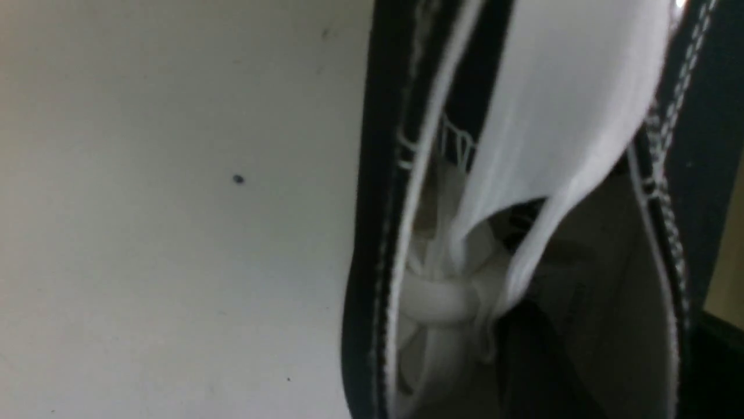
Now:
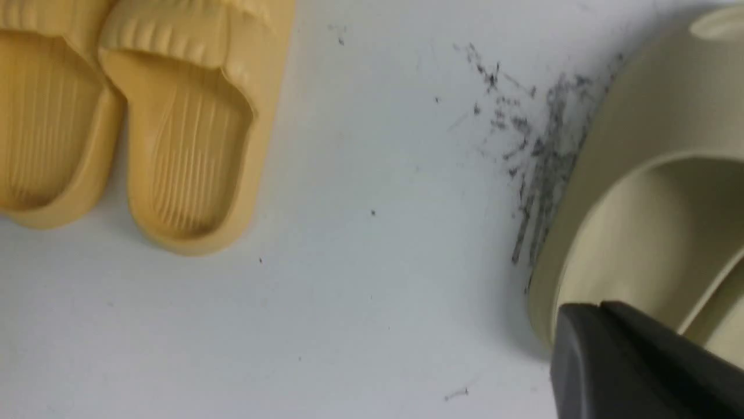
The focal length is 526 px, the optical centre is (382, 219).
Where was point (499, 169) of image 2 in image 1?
out of view
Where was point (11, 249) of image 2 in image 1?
out of view
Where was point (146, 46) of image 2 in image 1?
out of view
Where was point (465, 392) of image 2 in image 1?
out of view
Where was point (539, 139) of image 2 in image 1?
out of view
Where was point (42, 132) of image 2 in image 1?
out of view
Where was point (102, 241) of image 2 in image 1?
out of view
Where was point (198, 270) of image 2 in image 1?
out of view
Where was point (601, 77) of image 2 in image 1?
out of view
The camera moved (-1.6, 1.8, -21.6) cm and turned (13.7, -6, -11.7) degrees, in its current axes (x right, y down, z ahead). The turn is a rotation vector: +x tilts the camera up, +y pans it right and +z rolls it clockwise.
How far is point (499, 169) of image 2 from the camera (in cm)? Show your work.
Match in image 1: out of view, so can't triangulate
Estimated depth: about 35.8 cm
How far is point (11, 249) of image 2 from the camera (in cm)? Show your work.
Match in image 1: out of view, so can't triangulate
Estimated depth: about 38.7 cm
